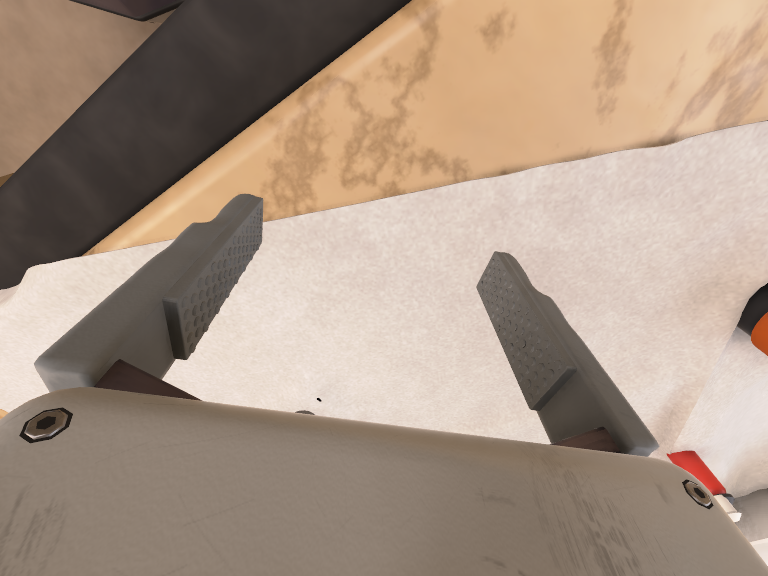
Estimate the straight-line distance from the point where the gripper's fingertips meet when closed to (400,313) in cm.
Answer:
14.1

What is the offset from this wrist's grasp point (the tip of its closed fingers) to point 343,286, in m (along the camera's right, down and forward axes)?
(-0.032, 0.018, 0.116)

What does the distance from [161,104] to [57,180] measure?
124 millimetres

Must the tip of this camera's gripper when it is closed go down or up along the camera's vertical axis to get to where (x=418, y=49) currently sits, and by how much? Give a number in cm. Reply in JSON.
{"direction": "up", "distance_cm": 11.1}

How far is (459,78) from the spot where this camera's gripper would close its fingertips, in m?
0.115

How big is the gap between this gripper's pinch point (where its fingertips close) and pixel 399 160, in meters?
0.088

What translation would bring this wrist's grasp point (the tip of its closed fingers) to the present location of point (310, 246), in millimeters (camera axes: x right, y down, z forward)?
(-54, -13, 93)

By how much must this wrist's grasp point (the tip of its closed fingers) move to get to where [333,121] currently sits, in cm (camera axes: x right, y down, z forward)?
(-2.9, -8.2, 4.5)

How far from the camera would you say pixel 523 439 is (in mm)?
379

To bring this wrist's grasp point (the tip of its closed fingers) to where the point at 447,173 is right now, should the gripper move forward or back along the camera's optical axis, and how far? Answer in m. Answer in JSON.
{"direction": "forward", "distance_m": 0.064}

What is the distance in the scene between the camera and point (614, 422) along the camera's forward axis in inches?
3.05

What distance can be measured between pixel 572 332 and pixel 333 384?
270 mm

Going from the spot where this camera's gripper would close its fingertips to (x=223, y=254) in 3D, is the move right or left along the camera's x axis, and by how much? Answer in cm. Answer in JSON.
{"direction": "left", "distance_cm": 4.8}

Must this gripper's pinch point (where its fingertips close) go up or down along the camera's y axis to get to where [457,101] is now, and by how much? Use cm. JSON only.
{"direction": "up", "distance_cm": 9.1}

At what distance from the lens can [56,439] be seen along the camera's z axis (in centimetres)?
3.6

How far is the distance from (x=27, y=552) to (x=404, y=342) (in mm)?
278

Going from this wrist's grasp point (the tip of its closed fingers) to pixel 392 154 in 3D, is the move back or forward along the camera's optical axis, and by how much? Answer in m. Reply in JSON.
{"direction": "forward", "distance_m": 0.057}

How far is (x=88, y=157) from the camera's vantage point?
25.6cm

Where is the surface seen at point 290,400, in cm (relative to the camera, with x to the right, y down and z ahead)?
(-10.1, 12.1, 33.8)

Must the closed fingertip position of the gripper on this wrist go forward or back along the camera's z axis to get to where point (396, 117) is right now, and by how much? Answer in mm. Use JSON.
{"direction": "forward", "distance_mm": 44}
